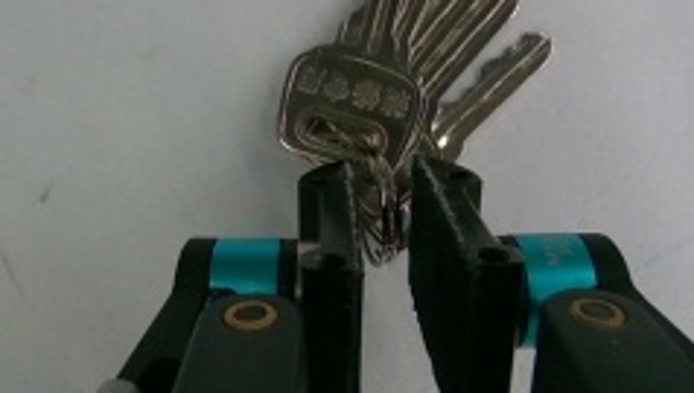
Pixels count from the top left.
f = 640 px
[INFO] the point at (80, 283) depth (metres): 0.115
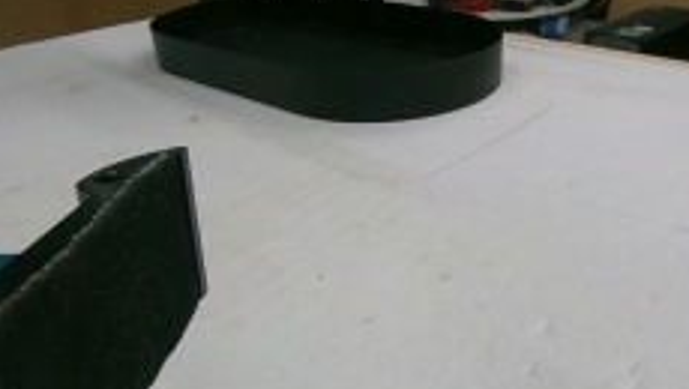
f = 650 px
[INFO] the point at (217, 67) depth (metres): 0.433
